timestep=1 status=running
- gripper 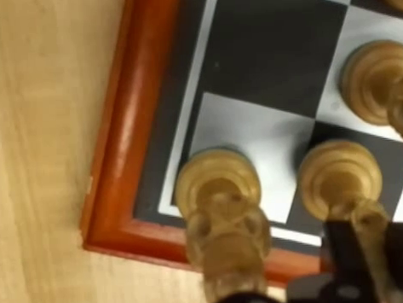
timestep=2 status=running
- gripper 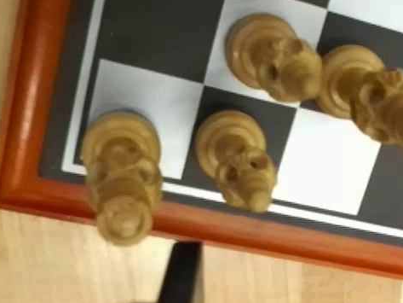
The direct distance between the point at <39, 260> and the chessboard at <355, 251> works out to 14.3 centimetres.
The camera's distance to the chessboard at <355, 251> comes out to 28.1 centimetres.
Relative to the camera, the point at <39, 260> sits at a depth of 28.4 centimetres.
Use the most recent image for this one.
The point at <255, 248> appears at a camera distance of 27.5 centimetres.
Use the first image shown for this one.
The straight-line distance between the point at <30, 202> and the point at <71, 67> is 5.7 centimetres.
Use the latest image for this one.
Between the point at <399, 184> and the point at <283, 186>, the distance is 5.2 centimetres.
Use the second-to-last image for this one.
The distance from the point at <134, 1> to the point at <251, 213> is 8.9 centimetres.
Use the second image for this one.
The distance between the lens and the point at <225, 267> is 29.2 centimetres.
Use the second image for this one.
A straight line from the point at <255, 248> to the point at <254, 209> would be 7.3 centimetres long.
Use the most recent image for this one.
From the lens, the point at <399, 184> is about 26.7 centimetres away.
